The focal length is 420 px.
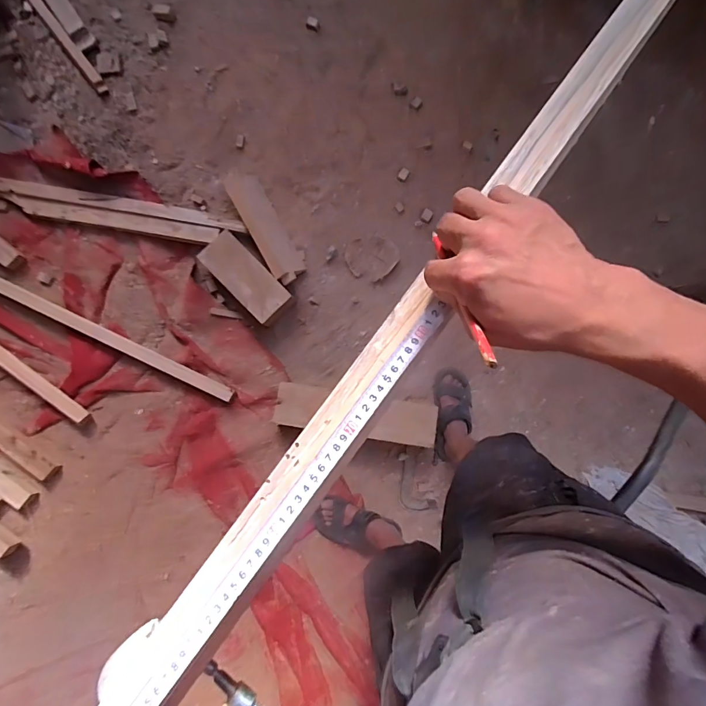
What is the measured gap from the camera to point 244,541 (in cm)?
34.2

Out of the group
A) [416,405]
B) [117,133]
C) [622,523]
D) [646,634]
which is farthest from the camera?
[117,133]

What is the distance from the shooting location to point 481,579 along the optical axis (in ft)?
1.157

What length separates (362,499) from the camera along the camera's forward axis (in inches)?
49.78

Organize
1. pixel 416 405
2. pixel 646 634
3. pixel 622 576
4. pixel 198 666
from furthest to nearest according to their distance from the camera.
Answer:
pixel 416 405, pixel 198 666, pixel 622 576, pixel 646 634

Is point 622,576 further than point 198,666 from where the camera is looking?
No

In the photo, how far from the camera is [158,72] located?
1.328 m

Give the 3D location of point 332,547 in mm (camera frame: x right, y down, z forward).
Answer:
(-54, 567, 1247)

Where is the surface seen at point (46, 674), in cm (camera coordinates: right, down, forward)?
(-91.1, 96.1, 133.9)

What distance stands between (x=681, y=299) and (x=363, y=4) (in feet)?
5.251

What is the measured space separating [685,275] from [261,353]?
54.26 inches

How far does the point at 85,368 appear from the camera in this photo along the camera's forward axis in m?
1.272

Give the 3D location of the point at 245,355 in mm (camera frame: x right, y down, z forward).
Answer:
(-329, 4, 1319)

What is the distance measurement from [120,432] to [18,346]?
374 millimetres

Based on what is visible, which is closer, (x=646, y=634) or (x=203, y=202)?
(x=646, y=634)

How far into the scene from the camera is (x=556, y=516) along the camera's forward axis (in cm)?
48.6

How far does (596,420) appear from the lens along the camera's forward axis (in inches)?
50.96

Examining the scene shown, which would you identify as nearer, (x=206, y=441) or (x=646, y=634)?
(x=646, y=634)

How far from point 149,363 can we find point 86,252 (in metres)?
0.404

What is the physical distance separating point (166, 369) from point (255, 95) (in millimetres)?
877

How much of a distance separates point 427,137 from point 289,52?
0.508 m

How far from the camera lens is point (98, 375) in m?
1.301

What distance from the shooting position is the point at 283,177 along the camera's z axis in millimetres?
1321
